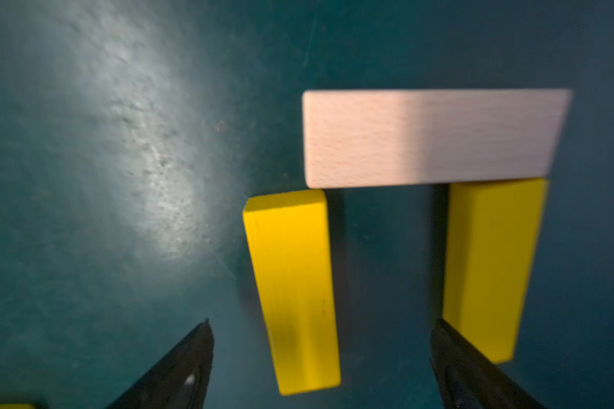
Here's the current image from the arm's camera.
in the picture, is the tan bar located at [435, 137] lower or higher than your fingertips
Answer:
higher
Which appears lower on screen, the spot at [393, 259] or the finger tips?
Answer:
the finger tips
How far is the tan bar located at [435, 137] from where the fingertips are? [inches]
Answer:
3.3 in
